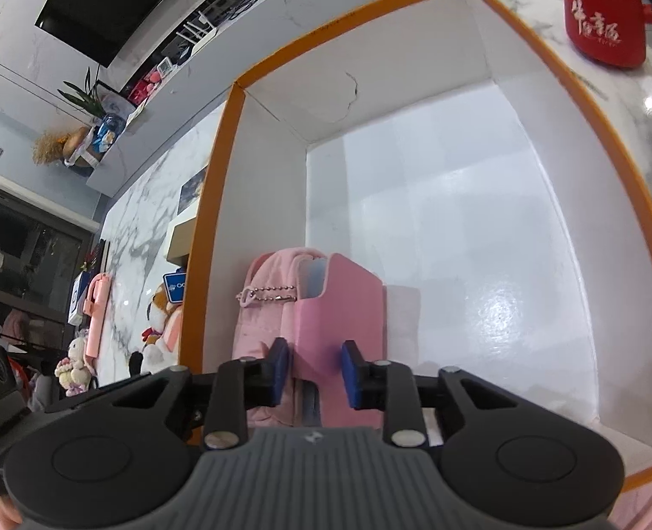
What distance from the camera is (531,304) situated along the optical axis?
17.0cm

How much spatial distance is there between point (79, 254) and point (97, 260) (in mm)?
2258

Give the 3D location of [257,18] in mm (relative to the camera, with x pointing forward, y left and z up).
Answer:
(1195, 331, 1224)

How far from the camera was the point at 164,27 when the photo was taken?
1280 mm

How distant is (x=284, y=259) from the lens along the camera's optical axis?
16.6cm

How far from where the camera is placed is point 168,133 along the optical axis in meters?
1.786

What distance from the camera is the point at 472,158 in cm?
22.4

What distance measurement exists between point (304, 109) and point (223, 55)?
5.068 ft

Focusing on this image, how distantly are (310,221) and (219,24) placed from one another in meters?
1.766

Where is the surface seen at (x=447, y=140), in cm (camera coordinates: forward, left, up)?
(24.2, -10.3, 10.5)

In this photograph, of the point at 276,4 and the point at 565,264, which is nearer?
the point at 565,264

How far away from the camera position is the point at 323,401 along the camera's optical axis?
4.97 inches

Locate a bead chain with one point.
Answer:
[279, 289]

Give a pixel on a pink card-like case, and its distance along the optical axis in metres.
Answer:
(342, 317), 0.153 metres

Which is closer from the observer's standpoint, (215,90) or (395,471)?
(395,471)

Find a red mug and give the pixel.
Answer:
(601,28)

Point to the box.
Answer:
(228, 197)

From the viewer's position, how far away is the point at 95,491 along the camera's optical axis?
0.032m

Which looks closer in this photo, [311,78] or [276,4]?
[311,78]

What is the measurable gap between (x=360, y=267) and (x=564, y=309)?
0.134 meters

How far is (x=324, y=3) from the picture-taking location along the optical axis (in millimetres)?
1156
